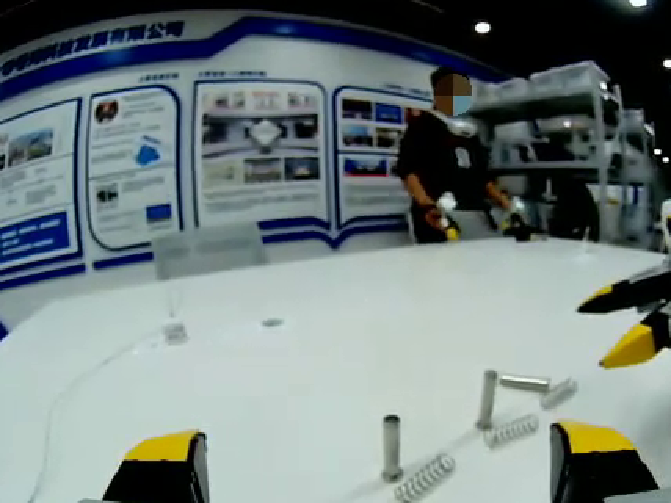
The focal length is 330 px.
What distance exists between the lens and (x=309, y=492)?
19.7 cm

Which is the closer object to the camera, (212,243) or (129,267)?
(212,243)

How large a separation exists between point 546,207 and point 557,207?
0.30 metres

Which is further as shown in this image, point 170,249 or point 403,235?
point 403,235

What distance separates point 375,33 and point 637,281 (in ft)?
9.49

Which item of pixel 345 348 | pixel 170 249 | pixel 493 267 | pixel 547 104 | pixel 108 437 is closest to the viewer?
pixel 108 437

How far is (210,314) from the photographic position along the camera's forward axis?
631 mm

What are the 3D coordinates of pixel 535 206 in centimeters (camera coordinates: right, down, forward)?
(153.9, -38.5, 224.0)

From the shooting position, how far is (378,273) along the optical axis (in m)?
0.89

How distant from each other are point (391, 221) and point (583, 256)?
177.0cm

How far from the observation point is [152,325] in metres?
0.57

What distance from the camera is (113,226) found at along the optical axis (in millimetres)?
1829

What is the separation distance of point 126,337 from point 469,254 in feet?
3.48

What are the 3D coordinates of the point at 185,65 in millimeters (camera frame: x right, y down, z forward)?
(-1061, -1293, 1872)

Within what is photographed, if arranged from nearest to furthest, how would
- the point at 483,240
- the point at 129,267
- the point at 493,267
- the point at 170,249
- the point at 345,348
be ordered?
1. the point at 345,348
2. the point at 493,267
3. the point at 170,249
4. the point at 483,240
5. the point at 129,267

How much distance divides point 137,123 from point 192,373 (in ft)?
6.81

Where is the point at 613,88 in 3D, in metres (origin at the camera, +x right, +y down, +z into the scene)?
(2.113, -1.374, 1.691)

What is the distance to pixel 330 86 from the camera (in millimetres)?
2319

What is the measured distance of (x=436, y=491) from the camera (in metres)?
0.18

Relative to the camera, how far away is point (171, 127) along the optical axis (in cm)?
190.7

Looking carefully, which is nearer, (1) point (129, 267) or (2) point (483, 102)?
(1) point (129, 267)

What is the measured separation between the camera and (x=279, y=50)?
2123mm

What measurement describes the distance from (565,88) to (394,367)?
250.2 cm
